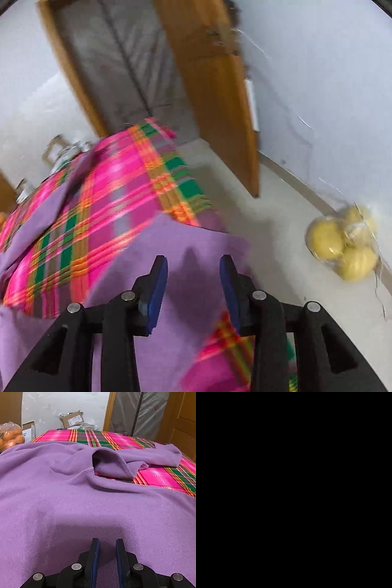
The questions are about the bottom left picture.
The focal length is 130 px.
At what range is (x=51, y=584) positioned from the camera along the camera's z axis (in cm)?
5.9

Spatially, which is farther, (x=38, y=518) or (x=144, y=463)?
(x=144, y=463)

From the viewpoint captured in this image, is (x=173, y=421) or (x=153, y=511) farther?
(x=173, y=421)

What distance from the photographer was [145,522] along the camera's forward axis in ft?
0.50

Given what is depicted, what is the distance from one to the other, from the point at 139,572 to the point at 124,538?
0.223ft

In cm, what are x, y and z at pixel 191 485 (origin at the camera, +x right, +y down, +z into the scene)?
(25.4, -2.3, 28.2)

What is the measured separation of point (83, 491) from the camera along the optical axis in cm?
18.5

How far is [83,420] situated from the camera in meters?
1.25

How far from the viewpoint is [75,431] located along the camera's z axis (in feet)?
1.84

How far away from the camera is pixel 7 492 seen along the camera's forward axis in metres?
0.16

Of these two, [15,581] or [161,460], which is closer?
[15,581]

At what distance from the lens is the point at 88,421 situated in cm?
126.5

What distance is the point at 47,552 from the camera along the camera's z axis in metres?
0.11

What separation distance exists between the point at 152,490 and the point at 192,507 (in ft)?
0.29

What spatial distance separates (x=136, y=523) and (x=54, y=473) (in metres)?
0.16

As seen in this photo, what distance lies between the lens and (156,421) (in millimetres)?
1537

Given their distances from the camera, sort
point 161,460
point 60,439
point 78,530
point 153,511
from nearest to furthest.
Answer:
point 78,530 < point 153,511 < point 161,460 < point 60,439

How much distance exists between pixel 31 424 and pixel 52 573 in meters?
1.49

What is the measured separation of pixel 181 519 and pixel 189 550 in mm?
55

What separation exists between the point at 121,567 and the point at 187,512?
17.1cm

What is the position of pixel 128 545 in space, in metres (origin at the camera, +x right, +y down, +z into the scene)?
(0.032, 0.059, 0.125)

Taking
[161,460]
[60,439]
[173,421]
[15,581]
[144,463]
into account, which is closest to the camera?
[15,581]

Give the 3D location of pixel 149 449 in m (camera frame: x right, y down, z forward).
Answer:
(0.144, -0.119, 0.332)
